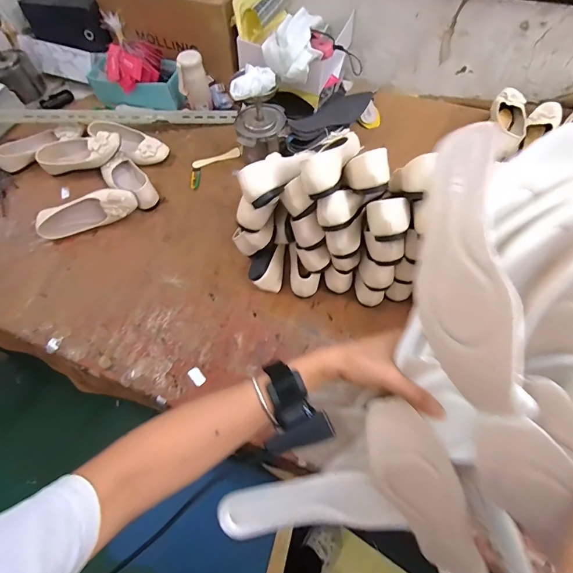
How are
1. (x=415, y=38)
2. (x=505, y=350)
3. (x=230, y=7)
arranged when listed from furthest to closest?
1. (x=415, y=38)
2. (x=230, y=7)
3. (x=505, y=350)

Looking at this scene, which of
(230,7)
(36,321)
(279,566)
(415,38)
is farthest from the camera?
(415,38)

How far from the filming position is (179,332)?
2.627ft

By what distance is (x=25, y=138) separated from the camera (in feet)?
3.62

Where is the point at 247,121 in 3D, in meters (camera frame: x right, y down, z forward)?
(-0.104, -0.438, 0.945)

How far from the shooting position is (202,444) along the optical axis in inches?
12.81

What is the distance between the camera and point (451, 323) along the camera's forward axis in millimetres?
299

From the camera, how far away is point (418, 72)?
1.09m

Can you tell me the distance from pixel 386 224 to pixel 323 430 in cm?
36.1

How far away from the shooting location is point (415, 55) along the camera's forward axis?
106.5 cm

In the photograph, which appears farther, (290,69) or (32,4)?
(32,4)

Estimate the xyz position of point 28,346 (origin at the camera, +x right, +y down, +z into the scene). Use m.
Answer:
(-0.600, 0.140, 0.825)

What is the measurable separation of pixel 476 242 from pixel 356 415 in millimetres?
206

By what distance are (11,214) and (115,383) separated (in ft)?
2.11

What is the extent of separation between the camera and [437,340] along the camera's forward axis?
31.5 cm

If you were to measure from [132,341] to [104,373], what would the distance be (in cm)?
8.5

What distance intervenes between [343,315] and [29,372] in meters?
1.33

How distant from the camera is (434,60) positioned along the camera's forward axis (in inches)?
41.33

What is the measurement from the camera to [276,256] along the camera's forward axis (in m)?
0.83

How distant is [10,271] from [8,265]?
3.9 centimetres

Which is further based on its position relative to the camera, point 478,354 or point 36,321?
point 36,321

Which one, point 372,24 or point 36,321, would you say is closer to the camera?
point 36,321

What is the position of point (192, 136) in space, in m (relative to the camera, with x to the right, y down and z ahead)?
(-0.289, -0.462, 1.093)
